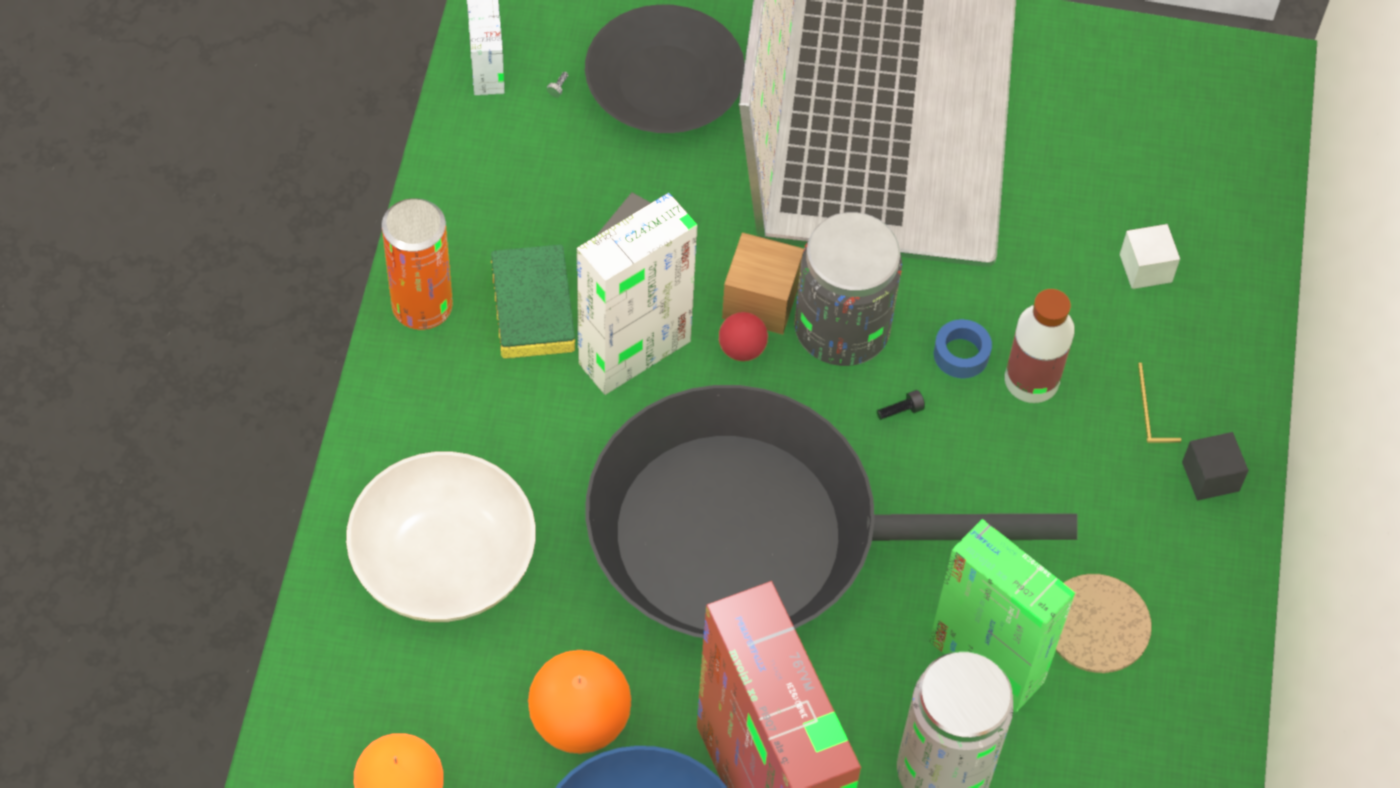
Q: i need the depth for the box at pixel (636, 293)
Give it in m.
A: The camera is 2.21 m from the box at pixel (636, 293).
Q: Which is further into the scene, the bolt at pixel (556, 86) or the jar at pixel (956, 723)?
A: The more distant is the bolt.
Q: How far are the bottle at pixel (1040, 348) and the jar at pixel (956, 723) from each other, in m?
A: Estimated: 0.39 m.
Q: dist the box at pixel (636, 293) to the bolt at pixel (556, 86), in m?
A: It comes to 0.33 m.
